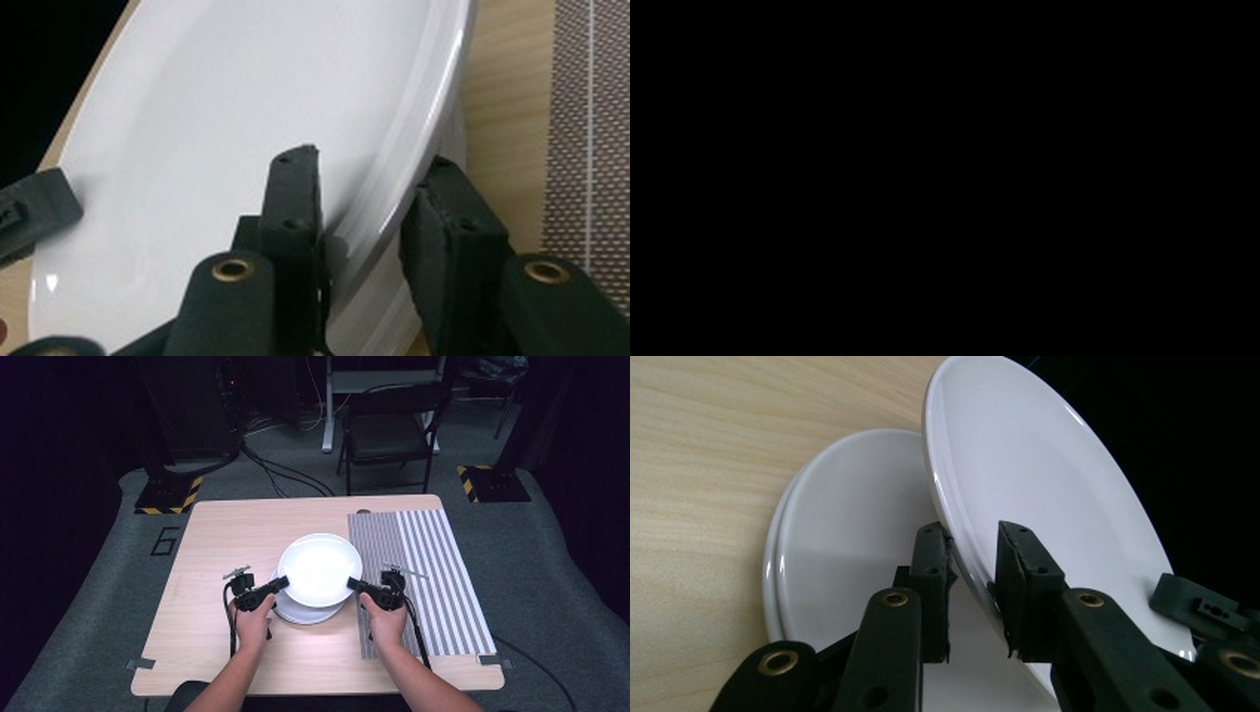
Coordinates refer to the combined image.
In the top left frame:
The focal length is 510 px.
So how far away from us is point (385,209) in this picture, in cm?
It's about 8.7cm away.
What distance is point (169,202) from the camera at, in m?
Maybe 0.197m.
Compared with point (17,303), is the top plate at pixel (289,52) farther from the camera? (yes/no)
no
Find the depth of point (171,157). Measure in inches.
8.2in from the camera.
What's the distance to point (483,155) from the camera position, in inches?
Its depth is about 7.0in.
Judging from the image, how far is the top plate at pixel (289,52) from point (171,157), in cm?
Best guess: 6.7cm.
